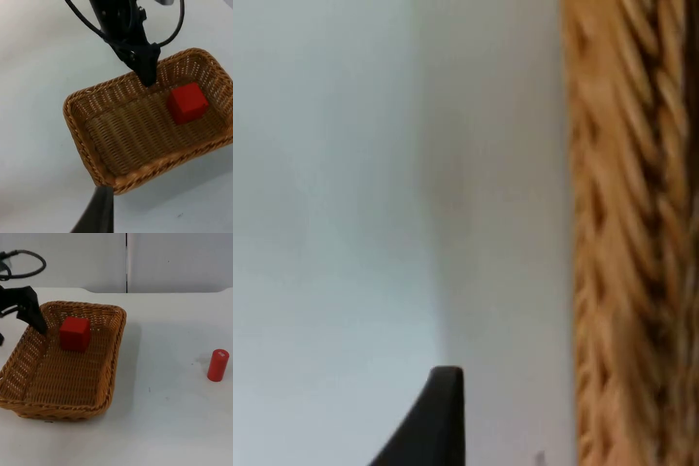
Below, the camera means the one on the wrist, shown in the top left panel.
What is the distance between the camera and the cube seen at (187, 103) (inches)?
I'd say 20.0 inches.
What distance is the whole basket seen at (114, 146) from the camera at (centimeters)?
About 52.7 centimeters.
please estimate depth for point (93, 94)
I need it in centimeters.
I'd estimate 52.3 centimeters.
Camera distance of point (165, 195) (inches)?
That's 19.8 inches.
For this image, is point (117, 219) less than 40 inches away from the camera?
yes
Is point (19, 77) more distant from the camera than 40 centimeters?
yes
